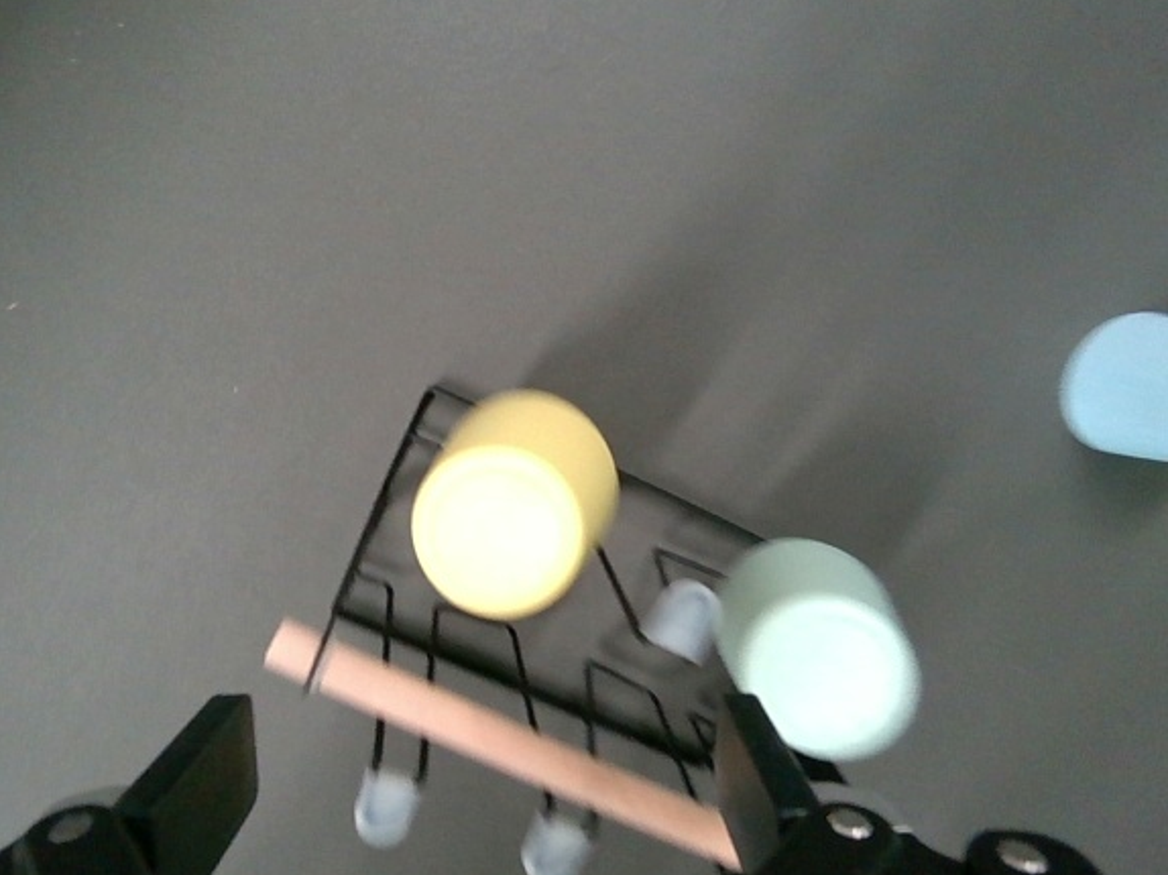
The breadth of the yellow tapered plastic cup seen at (x=513, y=503) is about 2.3 inches.
From where the picture was taken, the yellow tapered plastic cup seen at (x=513, y=503) is about 9.9 inches away.
